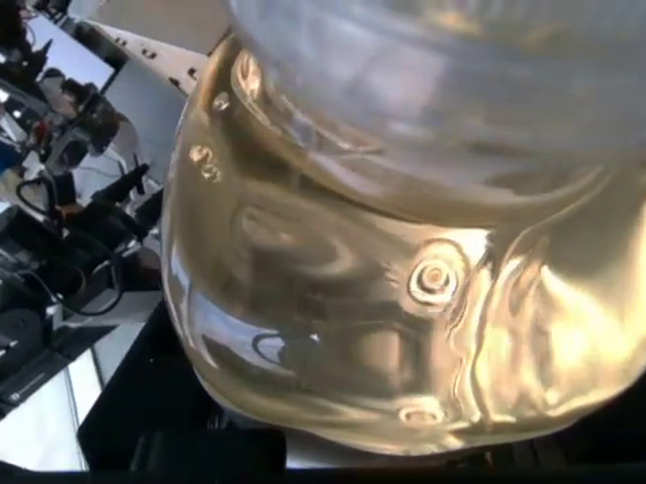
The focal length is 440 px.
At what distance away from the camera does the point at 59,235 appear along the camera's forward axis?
466 millimetres

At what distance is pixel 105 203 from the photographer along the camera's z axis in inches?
19.79

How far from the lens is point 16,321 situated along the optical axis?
46.2 centimetres

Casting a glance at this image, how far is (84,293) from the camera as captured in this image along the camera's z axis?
1.589 feet

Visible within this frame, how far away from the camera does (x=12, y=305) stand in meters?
0.46

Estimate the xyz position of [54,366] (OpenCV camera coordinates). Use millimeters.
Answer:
(-311, 145, 493)

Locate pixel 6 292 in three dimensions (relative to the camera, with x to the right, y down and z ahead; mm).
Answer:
(-339, 54, 453)

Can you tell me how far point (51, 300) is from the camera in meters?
0.47

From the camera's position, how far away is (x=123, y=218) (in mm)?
504

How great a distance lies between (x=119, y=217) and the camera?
0.50 m

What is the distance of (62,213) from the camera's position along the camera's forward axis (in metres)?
0.47
